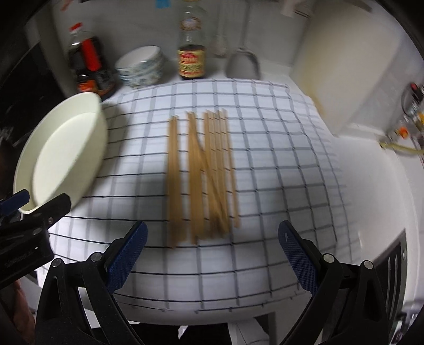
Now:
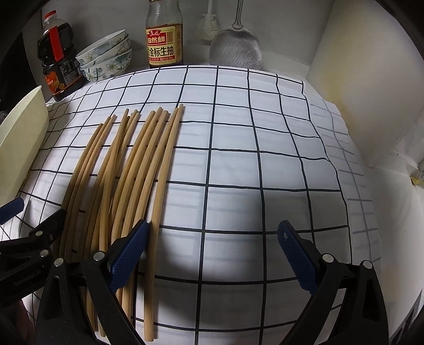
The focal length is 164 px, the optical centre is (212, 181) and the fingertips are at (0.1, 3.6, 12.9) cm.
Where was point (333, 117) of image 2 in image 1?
[309, 107]
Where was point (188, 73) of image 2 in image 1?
[217, 85]
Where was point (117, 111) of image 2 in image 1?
[175, 112]
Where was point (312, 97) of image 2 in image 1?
[294, 95]
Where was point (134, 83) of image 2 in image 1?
[178, 92]
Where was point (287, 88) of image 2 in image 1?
[278, 91]
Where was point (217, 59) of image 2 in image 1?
[231, 73]
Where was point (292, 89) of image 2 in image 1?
[281, 91]
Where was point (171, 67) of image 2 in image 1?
[203, 80]
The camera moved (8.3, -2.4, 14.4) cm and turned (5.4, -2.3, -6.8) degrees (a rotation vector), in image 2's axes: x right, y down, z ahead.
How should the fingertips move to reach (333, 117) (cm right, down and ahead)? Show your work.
In image 1: (309, 107)
Lens distortion: too large to triangulate
Depth ≈ 19.8 cm
Right of the camera ≈ 19.8 cm
Down from the camera ≈ -10.3 cm
From the fingertips = (right, down, depth) - fingertips = (19.8, -10.3, 19.8) - (0.1, 3.6, 12.9) = (19.7, -13.9, 6.9) cm
Is that point where the fingertips would close? no
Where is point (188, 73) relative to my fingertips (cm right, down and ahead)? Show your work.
In image 1: (217, 85)
Lens distortion: too large to triangulate
Depth ≈ 20.8 cm
Right of the camera ≈ -3.8 cm
Down from the camera ≈ -16.3 cm
From the fingertips = (right, down, depth) - fingertips = (-3.8, -16.3, 20.8) - (0.1, 3.6, 12.9) = (-3.9, -19.9, 7.9) cm
Is that point where the fingertips would close? no
